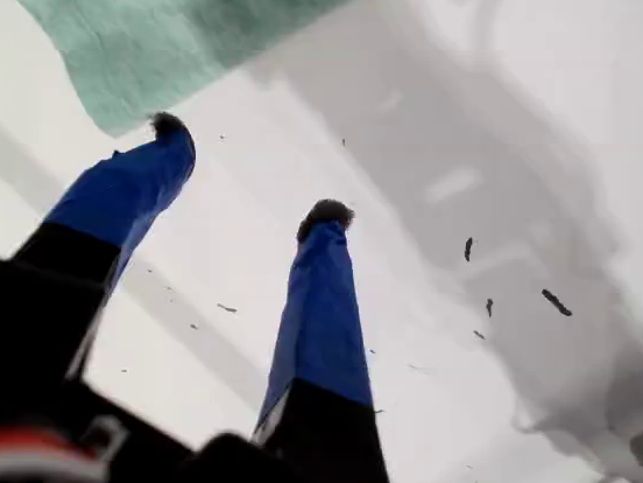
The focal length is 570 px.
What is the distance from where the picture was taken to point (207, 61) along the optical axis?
22.3 centimetres

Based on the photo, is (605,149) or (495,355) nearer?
(605,149)

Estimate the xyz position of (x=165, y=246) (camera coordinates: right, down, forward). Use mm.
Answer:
(-79, 3, 289)

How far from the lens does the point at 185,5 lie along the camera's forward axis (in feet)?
0.699

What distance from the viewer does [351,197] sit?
0.237 metres

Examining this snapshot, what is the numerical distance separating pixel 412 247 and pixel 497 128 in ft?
0.200

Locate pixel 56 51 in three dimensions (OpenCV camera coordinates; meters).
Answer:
(-0.112, -0.080, 0.241)

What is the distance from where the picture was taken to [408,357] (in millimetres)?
279

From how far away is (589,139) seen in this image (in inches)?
7.64

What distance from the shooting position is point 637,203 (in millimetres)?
200

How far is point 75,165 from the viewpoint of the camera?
275mm

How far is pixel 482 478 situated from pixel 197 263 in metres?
0.194

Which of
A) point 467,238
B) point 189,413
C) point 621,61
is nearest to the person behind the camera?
point 621,61

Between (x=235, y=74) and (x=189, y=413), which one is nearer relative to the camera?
(x=235, y=74)

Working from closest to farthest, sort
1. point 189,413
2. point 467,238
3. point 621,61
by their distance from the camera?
point 621,61 → point 467,238 → point 189,413

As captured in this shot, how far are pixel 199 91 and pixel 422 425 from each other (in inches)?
7.98

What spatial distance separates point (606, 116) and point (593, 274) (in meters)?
0.063

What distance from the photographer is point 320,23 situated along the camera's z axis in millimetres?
203

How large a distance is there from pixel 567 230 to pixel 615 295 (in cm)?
3.4

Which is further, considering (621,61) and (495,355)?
(495,355)

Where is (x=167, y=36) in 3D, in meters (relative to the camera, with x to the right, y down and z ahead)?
(-0.060, -0.079, 0.222)

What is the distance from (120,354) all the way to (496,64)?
27.9 cm

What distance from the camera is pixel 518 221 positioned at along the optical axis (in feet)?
0.717
